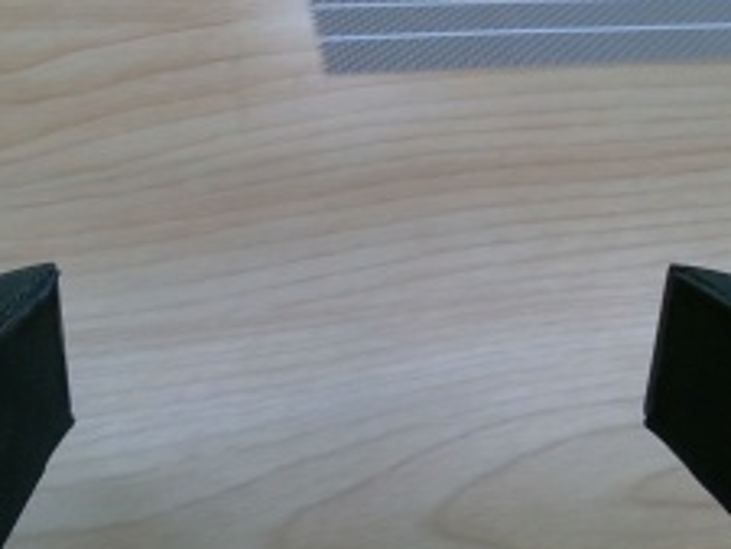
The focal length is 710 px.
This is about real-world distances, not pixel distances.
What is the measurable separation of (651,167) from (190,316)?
11.9 centimetres

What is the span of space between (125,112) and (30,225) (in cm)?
3.7

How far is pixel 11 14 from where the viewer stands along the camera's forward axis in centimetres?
17.4

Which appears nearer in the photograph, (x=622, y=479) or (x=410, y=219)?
(x=622, y=479)

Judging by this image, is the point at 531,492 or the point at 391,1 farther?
the point at 391,1

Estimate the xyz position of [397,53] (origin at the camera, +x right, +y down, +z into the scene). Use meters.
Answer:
(0.008, -0.059, 0.187)

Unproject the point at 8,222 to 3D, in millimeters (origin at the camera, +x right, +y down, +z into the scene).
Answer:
(-77, -11, 145)

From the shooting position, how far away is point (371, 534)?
0.128 meters

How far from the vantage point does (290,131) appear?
6.67 inches

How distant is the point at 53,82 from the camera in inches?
6.50

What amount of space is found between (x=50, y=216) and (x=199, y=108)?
45 millimetres

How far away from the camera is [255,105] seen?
17.1cm

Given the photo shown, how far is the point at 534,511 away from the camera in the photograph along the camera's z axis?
0.135 m

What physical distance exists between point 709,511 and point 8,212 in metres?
0.154

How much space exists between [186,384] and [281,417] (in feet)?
0.063

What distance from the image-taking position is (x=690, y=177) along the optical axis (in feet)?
0.598

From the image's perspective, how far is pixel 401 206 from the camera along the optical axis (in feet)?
0.537

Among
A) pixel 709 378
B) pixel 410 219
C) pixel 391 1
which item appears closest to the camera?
pixel 709 378

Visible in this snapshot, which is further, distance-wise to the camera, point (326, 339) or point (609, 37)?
point (609, 37)

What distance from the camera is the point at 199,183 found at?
158 millimetres

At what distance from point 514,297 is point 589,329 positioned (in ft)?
0.055

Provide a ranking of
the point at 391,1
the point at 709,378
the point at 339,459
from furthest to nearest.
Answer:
1. the point at 391,1
2. the point at 339,459
3. the point at 709,378

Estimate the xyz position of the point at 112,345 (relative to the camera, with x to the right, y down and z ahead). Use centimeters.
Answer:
(-5.0, 1.4, 13.6)
